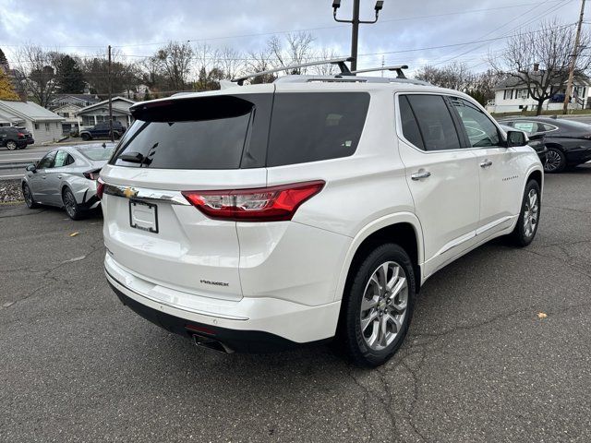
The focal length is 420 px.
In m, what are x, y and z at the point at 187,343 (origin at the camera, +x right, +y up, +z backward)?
(-0.84, -0.95, -3.27)

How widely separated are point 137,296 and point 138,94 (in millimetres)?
70741

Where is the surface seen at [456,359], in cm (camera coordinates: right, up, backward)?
(111, -95, -288)

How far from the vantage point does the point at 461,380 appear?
8.71ft

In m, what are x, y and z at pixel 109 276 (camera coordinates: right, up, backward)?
(-1.31, -0.39, -2.95)

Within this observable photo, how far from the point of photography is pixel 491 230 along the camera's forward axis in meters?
4.09

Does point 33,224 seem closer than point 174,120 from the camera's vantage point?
No

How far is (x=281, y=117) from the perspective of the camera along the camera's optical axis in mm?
2242

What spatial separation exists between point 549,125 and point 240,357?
11382 millimetres

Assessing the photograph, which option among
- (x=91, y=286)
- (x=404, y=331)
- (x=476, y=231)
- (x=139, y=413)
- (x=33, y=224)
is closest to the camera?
(x=139, y=413)

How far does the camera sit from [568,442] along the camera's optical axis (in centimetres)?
213

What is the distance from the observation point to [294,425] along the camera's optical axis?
2350 mm

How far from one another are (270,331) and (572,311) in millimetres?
2797

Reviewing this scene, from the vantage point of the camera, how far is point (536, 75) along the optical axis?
44.9 meters

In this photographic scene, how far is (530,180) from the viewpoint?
16.2 feet

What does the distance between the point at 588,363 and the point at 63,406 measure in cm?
338

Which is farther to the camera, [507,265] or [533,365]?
[507,265]

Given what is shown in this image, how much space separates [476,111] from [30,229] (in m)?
7.45

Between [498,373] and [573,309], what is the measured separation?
1345mm

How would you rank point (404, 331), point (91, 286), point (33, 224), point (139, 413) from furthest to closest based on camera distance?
point (33, 224) → point (91, 286) → point (404, 331) → point (139, 413)

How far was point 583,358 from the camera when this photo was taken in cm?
284

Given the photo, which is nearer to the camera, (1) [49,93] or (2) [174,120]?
(2) [174,120]

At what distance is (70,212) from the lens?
807 centimetres
